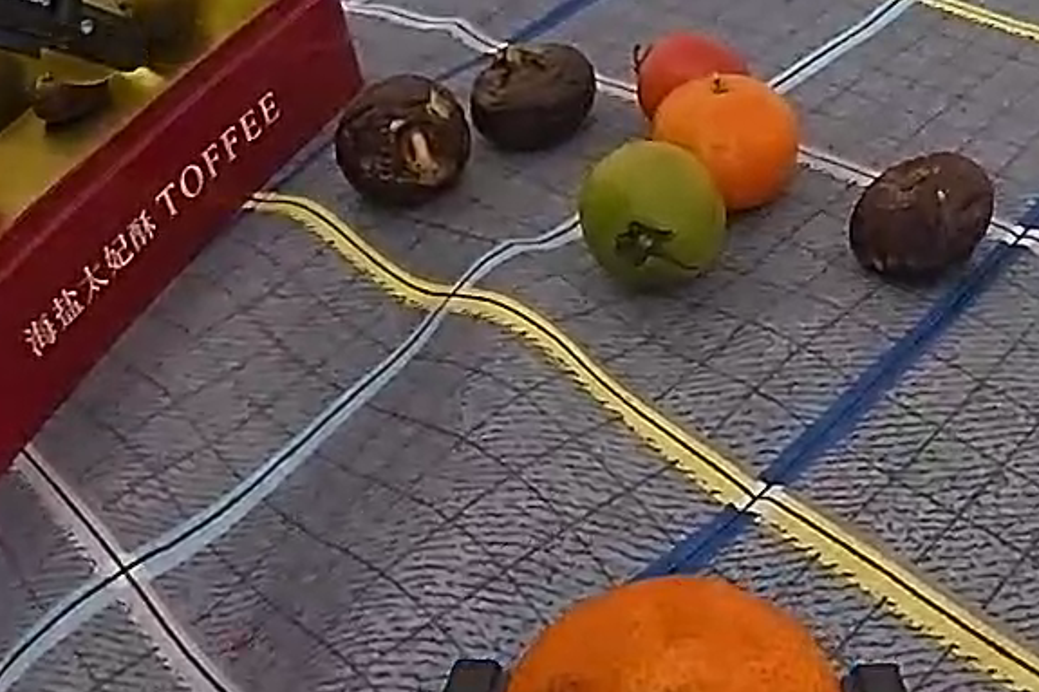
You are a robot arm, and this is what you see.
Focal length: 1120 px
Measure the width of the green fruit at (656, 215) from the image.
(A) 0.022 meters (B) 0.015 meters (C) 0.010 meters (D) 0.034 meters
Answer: (D)
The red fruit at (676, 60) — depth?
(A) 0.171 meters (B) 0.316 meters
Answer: (B)
